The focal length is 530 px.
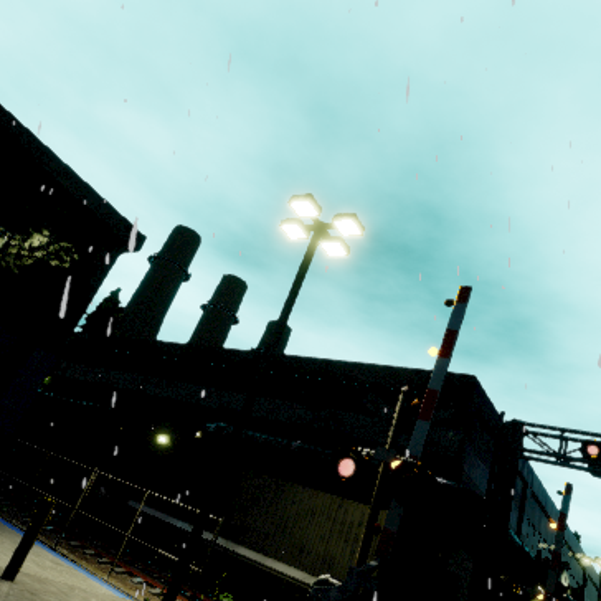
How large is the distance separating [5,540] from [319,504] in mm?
9305

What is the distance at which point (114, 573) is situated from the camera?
1414 cm

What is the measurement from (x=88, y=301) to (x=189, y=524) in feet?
29.7

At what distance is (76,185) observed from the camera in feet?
60.6

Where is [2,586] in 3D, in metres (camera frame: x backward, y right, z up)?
(-7.44, -4.22, -4.02)

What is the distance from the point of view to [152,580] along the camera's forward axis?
1406 cm

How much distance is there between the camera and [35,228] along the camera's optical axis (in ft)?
60.0

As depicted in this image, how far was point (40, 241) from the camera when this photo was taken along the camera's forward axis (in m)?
18.5

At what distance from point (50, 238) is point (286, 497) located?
1244 centimetres

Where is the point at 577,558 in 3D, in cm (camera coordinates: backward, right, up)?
(-4169, 2064, -1931)

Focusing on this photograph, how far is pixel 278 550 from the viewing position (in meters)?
17.4

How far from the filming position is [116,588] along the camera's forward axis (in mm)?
12372

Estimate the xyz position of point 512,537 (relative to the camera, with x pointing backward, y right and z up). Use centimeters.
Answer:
(-2261, 863, -967)

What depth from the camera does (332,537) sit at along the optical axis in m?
16.8

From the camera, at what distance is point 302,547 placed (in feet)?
56.0
